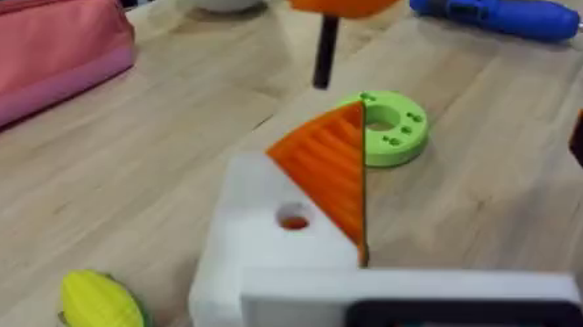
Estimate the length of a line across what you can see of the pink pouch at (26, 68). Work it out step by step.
True size ≈ 10.9 cm
Opposite edges: (2, 2), (41, 108)
Size in pixels = sqrt((41 - 2)^2 + (108 - 2)^2) = 113 px
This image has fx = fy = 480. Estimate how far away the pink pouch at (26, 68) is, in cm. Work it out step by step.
Distance = focal length * true size / size in pixels = 480 * 10.9 / 113 = 46.3 cm
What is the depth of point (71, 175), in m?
0.404
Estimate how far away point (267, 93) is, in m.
0.496
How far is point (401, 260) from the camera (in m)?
0.335
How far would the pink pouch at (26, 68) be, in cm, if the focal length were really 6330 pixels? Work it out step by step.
Distance = focal length * true size / size in pixels = 6330 * 10.9 / 113 = 610.6 cm
